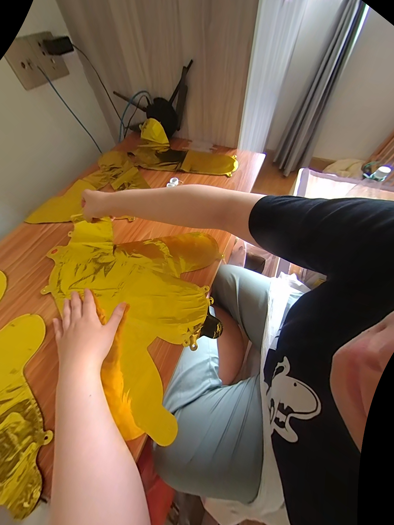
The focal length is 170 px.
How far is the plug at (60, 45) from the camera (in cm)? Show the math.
Opposite edges: (44, 49), (72, 44)
True size: about 9.0 cm
Size in pixels = sqrt((72 - 44)^2 + (49 - 44)^2) = 28 px
Distance from the camera = focal length * true size / size in pixels = 170 * 9.0 / 28 = 54.6 cm
